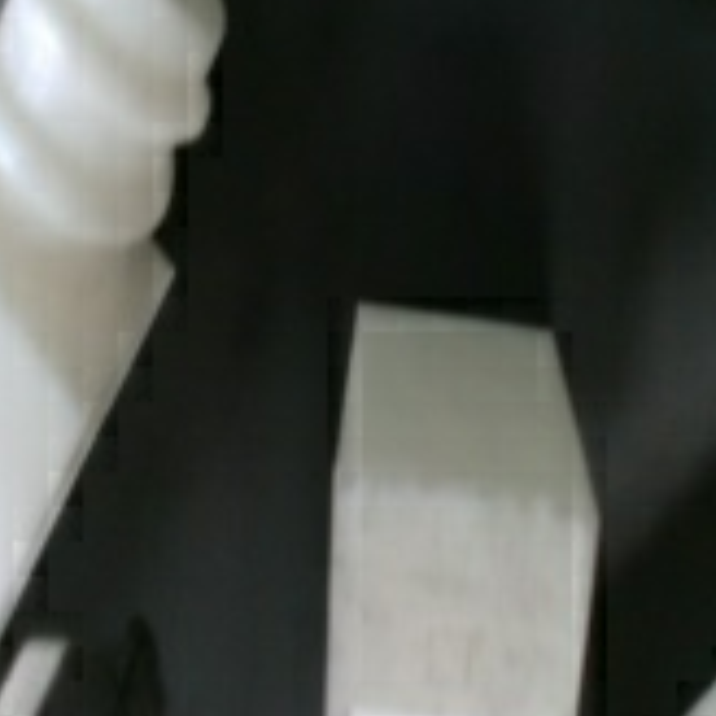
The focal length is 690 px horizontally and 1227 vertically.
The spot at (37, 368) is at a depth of 7.8 cm.
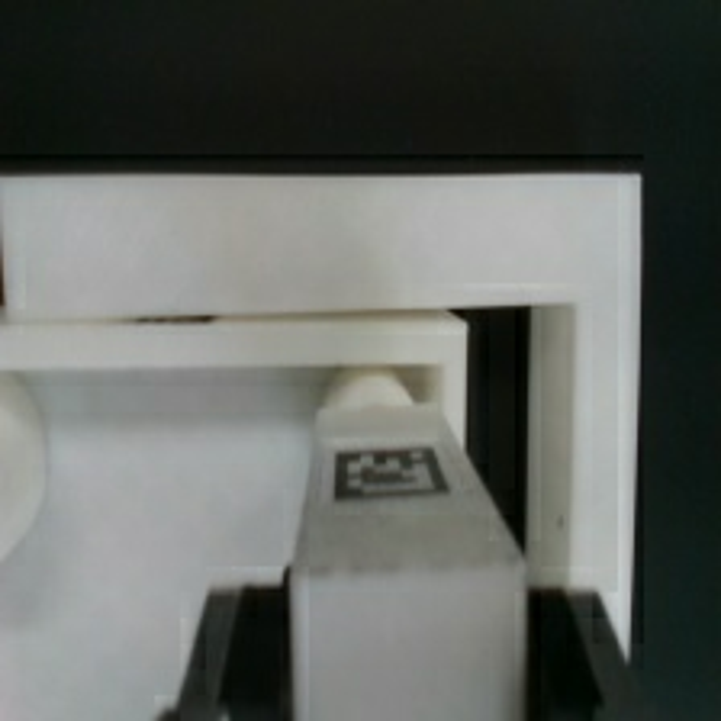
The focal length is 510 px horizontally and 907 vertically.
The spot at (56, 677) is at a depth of 16.2 cm.
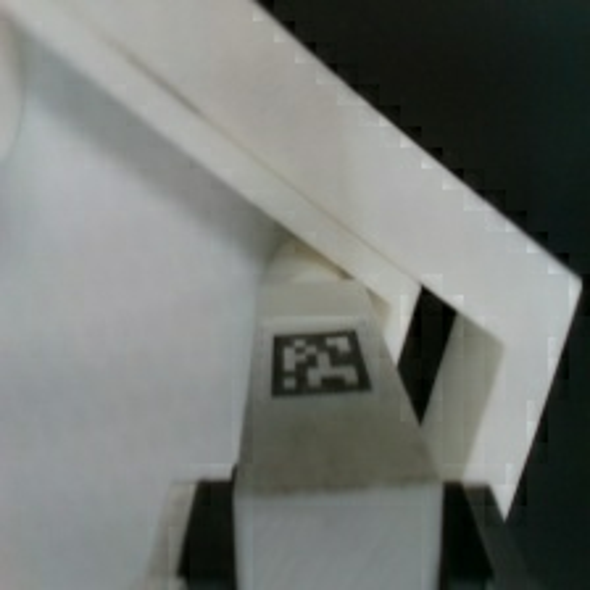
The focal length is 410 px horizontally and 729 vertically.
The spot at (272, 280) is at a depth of 13.7 cm.
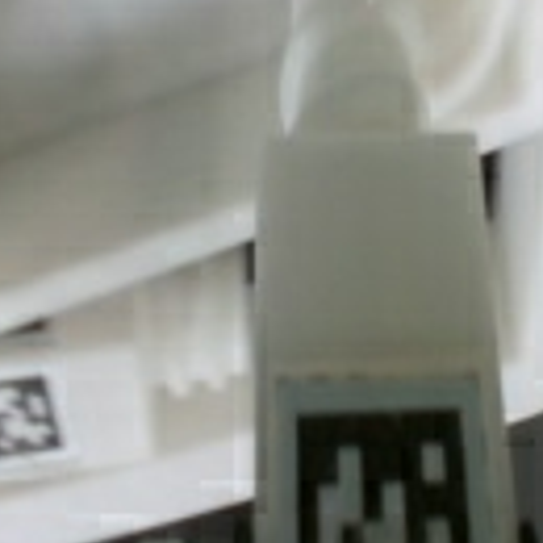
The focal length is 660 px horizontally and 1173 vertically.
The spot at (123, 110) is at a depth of 16.4 cm.
